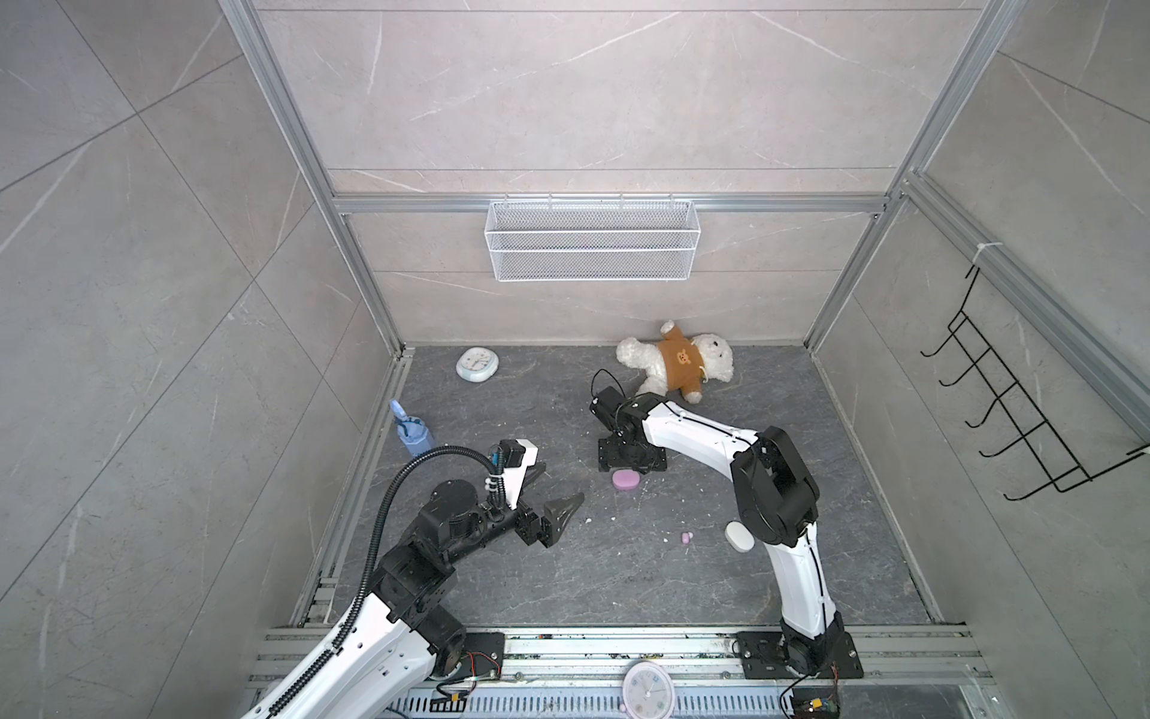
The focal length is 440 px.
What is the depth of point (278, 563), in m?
0.796
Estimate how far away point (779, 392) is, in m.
1.135
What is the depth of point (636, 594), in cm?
82.2
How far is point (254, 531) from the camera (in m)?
0.748
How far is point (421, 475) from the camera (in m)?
0.977
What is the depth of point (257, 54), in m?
0.725
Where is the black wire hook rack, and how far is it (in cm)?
(1065, 471), 59.3 cm
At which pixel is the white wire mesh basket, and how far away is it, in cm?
(521, 229), 93.9 cm
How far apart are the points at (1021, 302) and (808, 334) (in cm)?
60.4
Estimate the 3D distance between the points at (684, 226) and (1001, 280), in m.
0.537
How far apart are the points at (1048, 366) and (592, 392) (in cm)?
82.5
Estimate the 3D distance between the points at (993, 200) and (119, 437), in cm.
131.4
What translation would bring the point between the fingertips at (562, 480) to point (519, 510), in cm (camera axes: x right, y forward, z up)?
-5.4, -9.2, -2.1
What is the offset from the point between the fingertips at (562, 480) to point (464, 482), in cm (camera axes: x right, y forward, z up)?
-11.6, -14.2, 2.9
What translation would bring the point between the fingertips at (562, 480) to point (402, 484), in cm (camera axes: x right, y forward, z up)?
-17.0, -20.0, 4.0
